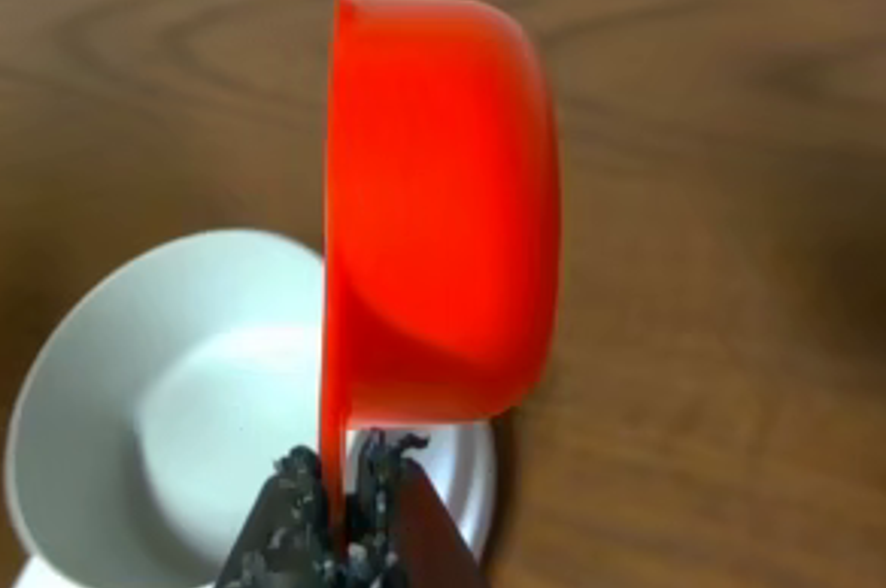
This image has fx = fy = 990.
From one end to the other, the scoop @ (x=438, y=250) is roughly 4 cm.
